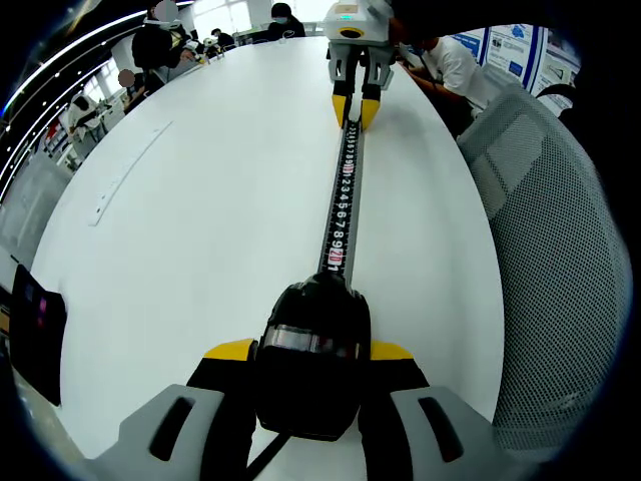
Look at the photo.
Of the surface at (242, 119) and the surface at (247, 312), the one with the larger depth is the surface at (242, 119).
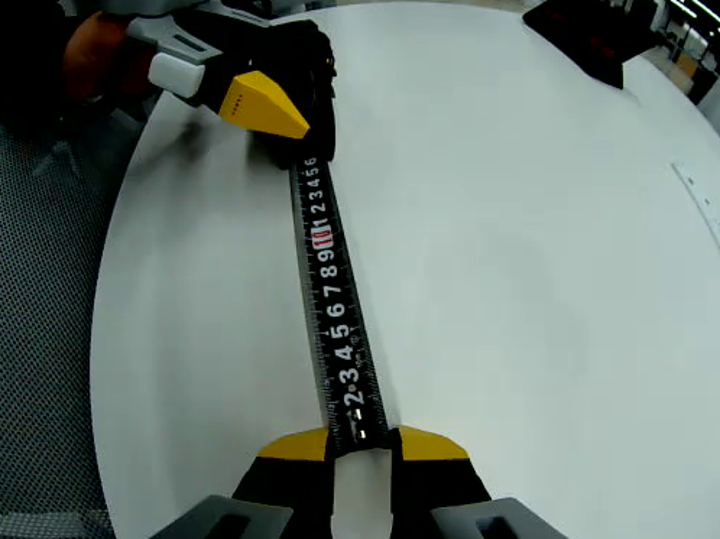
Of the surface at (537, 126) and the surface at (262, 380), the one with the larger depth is the surface at (537, 126).
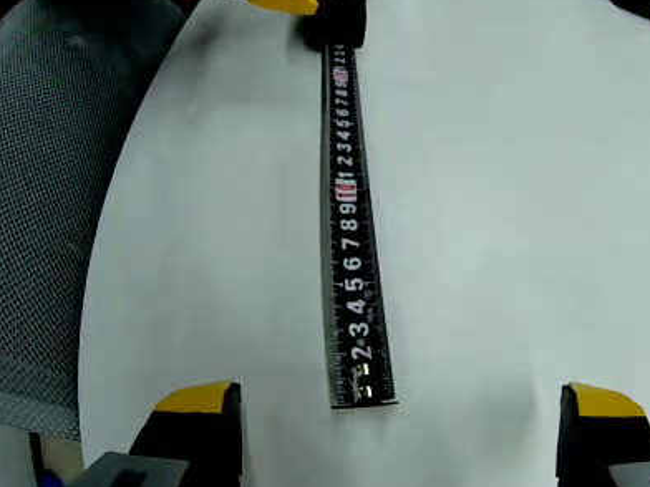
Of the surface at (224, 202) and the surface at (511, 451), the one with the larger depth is the surface at (224, 202).
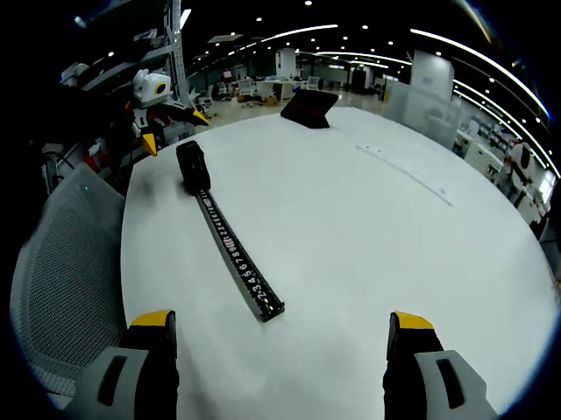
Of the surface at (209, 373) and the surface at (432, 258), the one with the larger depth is the surface at (432, 258).
